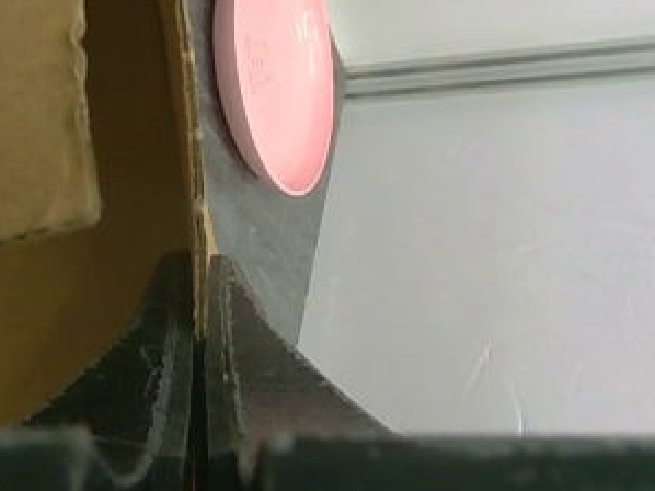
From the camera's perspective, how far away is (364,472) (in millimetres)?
34

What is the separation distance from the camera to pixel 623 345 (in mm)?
676

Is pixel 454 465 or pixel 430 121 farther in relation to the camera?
pixel 430 121

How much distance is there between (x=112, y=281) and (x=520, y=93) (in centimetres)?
73.3

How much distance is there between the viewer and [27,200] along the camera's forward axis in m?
0.091

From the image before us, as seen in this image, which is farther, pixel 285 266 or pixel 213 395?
pixel 285 266

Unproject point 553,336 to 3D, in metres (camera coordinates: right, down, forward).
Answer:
(0.169, 0.067, 0.692)

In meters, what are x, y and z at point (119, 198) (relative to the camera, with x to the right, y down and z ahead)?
(-0.039, -0.009, 0.156)

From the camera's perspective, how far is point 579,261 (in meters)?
0.723

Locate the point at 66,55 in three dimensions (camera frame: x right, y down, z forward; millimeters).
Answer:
(-31, -23, 98)

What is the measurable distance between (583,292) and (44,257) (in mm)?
605

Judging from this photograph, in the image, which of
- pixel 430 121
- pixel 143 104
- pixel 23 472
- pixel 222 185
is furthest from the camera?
pixel 430 121

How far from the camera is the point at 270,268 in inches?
25.29

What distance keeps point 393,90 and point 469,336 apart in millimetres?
287

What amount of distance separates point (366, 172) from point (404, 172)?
0.036m

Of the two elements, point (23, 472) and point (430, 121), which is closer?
point (23, 472)

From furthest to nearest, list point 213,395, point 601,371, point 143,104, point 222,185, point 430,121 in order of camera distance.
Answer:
point 430,121 → point 601,371 → point 222,185 → point 143,104 → point 213,395

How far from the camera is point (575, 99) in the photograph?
81.6cm

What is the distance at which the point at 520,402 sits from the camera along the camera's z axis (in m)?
0.669

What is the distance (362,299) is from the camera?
75.2 cm

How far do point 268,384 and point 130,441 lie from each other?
0.021 metres

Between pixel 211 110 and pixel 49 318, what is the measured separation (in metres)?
0.402

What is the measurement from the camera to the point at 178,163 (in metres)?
0.154
